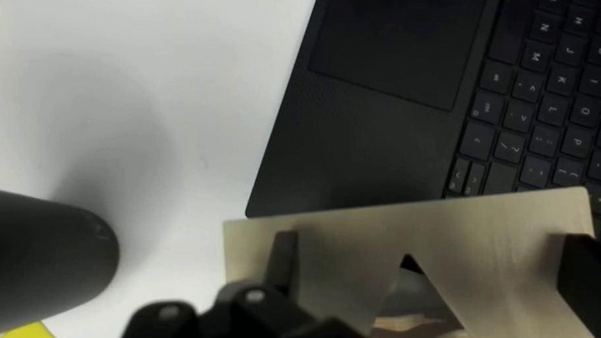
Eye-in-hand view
distance camera the surface at 432,242
A) 0.04m B) 0.10m C) 0.16m D) 0.07m
C
Is the surface at 203,156 less than 0.2m out from the lens?
A) Yes B) No
B
Work out how far the surface at 484,122 is from the camera's viewpoint.
A) 0.41m B) 0.28m
B
Depth of the surface at 112,313 from the viewer?
A) 0.11m B) 0.07m C) 0.30m D) 0.18m
C
Which is the closer of the two, the surface at 533,323 or the surface at 531,183?
A) the surface at 533,323 B) the surface at 531,183
A
What depth does the camera see the surface at 96,221 at?
A) 0.06m B) 0.11m C) 0.30m D) 0.18m
C
